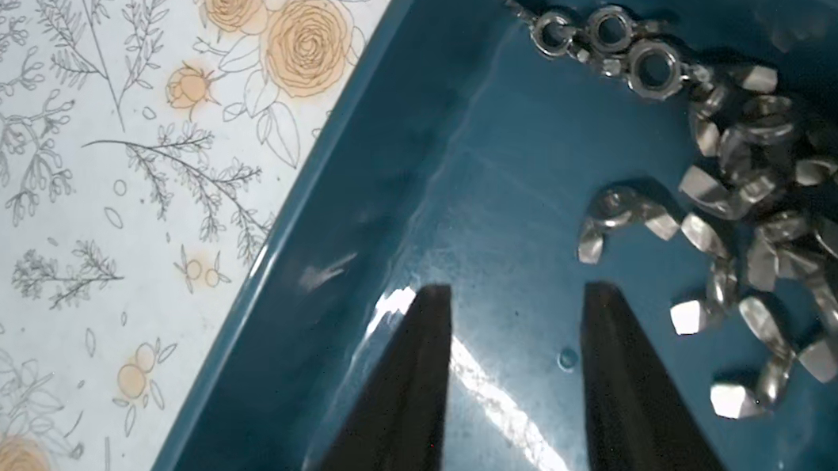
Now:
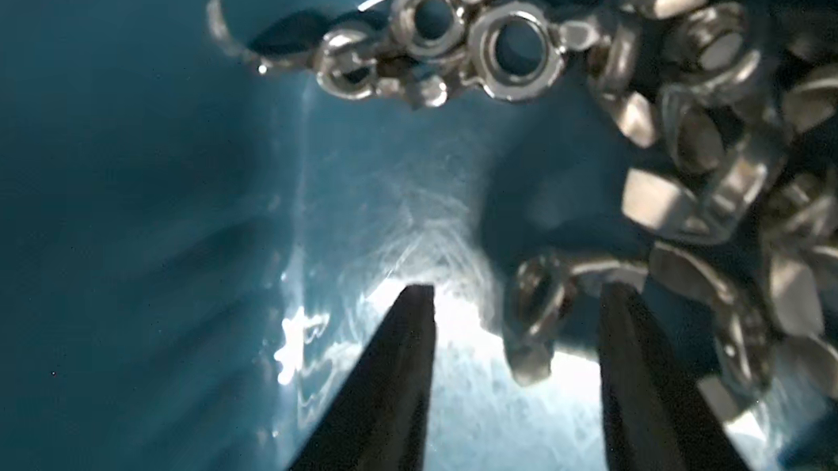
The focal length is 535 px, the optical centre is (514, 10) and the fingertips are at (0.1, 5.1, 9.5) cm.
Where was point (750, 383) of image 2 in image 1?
[719, 312]
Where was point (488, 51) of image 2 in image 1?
[636, 64]
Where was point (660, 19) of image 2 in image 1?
[744, 89]
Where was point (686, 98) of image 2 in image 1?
[743, 134]
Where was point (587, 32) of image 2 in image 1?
[704, 75]
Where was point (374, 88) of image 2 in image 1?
[567, 53]
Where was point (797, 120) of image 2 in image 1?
[798, 177]
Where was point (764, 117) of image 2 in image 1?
[782, 162]
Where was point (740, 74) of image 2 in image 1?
[778, 132]
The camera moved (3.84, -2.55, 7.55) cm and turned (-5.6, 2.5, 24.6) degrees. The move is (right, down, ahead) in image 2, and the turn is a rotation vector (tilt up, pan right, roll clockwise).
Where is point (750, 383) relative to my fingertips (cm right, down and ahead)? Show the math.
In image 1: (719, 312)
Lens distortion: small
Without the rotation = (719, 312) rotated by (5.6, -2.5, -24.6) degrees = (775, 144)
Parallax in y = 144 − 383 = -239 px
Pixels from centre = 144 − 10 = 134 px
Depth = (focal length × move down − pixels from centre × move ahead) / parallax = (535 × (-2.55) − 134 × 7.55) / (-239) = (-1364.25 − 1011.7) / (-239) = -2375.95 / (-239) = 9.9 cm
Right of the camera ≈ 4.4 cm
Down from the camera ≈ 6.5 cm
From the fingertips = (right, down, depth) − fingertips = (4.4, 6.5, 9.9) − (0.1, 5.1, 9.5) = (4.3, 1.4, 0.4) cm
Between the fingers? maybe
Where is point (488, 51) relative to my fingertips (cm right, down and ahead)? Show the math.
In image 1: (636, 64)
Lens distortion: small
Without the rotation = (636, 64) rotated by (5.6, -2.5, -24.6) degrees = (613, -37)
Parallax in x = 613 − 488 = 125 px
Pixels from centre = 613 − 514 = 99 px
Depth = (focal length × move right − pixels from centre × move ahead) / parallax = (535 × 3.84 − 99 × 7.55) / 125 = (2054.4 − 747.45) / 125 = 1306.95 / 125 = 10.5 cm
Right of the camera = (x − centre x) × depth / focal length = (488 − 514) × 10.5 / 535 = -0.5 cm
Down from the camera = (y − centre y) × depth / focal length = (51 − 10) × 10.5 / 535 = 0.8 cm
From the fingertips = (right, down, depth) − fingertips = (-0.5, 0.8, 10.5) − (0.1, 5.1, 9.5) = (-0.6, -4.3, 1.0) cm
Between the fingers? no
